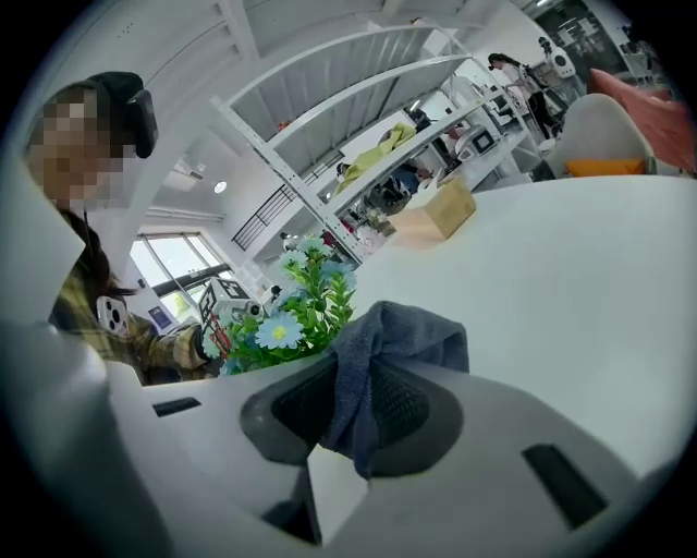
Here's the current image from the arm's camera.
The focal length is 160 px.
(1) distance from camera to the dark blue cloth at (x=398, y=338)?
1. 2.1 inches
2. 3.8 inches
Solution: 2
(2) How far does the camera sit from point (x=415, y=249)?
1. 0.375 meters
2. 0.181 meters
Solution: 1
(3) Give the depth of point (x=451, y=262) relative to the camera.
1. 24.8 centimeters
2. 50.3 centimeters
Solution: 1
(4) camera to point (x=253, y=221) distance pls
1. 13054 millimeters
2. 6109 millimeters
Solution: 2
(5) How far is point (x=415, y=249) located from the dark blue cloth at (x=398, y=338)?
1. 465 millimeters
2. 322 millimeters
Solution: 2
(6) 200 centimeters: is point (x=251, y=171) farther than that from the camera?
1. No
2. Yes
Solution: 2
